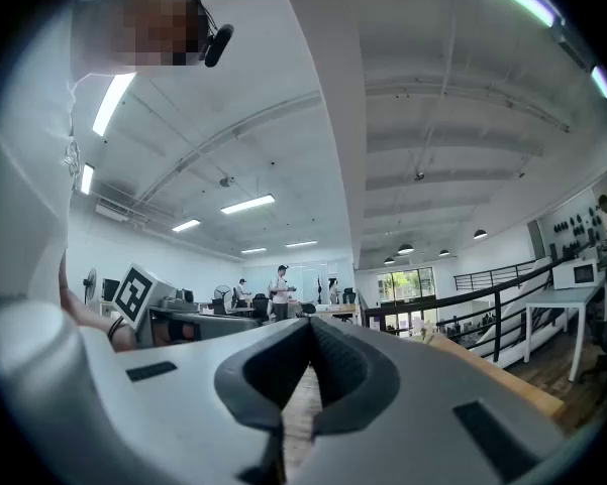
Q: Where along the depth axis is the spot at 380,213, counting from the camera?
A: 4.74m from the camera.
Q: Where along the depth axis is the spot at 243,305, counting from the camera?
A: 5.57m from the camera.
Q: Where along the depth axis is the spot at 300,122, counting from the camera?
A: 2.04m from the camera.
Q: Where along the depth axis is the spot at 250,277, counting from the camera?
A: 6.04m from the camera.
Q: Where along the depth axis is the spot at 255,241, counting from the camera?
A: 6.55m from the camera.
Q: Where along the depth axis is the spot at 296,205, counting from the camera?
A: 4.45m from the camera.
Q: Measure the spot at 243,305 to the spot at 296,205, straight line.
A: Straight line: 4.30m.
